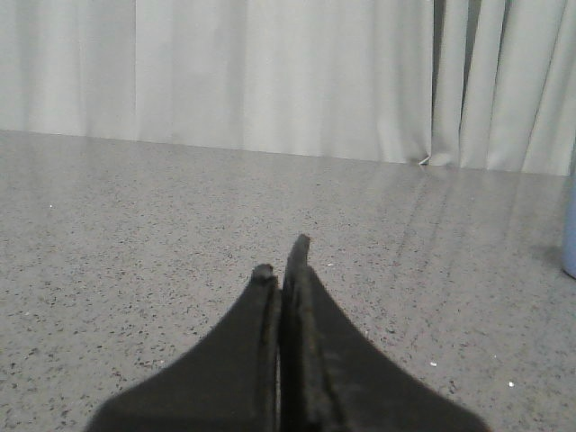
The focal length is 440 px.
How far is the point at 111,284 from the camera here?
321 mm

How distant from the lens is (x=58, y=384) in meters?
0.225

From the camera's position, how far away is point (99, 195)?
0.502 m

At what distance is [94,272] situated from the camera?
0.335 meters

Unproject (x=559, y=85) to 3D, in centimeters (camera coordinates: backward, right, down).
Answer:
(-78.1, 47.5, -19.5)

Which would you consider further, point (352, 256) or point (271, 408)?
point (352, 256)

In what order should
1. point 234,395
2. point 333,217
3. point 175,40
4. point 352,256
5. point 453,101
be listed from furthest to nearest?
point 453,101 → point 175,40 → point 333,217 → point 352,256 → point 234,395

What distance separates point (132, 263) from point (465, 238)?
33.9 centimetres

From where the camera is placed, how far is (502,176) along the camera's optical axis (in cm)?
77.4

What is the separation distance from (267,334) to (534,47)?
0.838 m

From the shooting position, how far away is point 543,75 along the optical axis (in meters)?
0.772

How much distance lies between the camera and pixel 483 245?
0.462 meters

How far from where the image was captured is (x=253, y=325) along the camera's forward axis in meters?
0.086

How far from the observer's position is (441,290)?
359mm

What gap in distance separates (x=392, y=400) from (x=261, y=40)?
2.396 feet

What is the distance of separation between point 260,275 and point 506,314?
0.284 metres

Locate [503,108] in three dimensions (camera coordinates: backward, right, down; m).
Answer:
(-0.789, 0.381, -0.155)

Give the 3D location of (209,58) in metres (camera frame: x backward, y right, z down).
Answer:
(-0.739, -0.133, -0.230)

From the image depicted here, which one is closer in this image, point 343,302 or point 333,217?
point 343,302

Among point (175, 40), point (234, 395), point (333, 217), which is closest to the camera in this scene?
point (234, 395)

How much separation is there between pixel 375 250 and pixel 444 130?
449mm

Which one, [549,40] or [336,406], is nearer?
[336,406]

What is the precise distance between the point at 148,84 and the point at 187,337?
580mm
